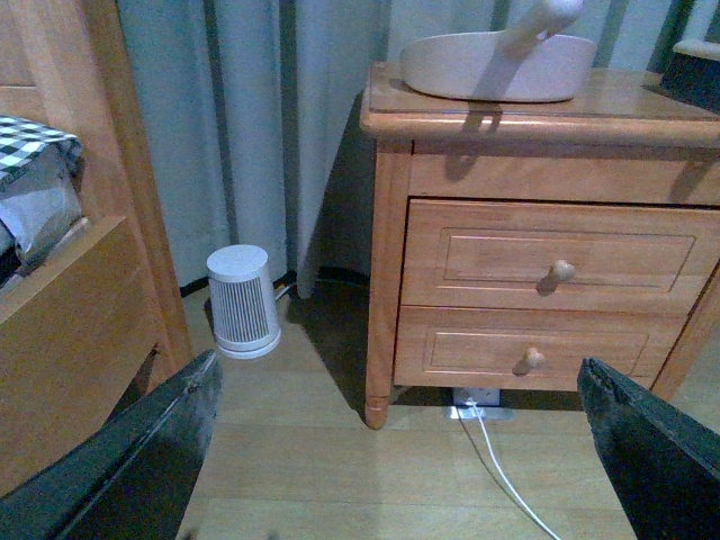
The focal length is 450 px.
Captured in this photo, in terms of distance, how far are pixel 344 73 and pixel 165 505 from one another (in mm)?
799

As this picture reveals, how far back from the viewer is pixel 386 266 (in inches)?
21.01

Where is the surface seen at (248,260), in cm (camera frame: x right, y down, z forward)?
(-20.4, -2.8, 82.8)

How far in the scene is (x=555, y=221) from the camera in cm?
50.7

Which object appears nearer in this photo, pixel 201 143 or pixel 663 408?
pixel 663 408

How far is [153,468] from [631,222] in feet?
1.834

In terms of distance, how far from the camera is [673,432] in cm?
7.7

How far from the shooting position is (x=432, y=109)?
453 millimetres

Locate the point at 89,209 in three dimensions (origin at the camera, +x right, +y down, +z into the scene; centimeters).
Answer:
(-30.7, -7.5, 50.7)

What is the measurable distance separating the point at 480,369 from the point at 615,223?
0.867 ft

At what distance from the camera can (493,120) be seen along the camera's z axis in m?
0.438

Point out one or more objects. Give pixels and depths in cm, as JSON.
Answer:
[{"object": "small white fan heater", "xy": [244, 299], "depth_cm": 80.8}, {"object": "dustpan", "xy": [495, 66], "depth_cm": 45.5}]

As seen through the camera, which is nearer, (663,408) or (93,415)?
(663,408)

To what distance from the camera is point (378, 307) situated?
57.2cm

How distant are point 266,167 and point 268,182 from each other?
2.8 cm

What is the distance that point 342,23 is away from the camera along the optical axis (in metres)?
0.737

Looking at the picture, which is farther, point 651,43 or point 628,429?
point 651,43

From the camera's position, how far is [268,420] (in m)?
0.735
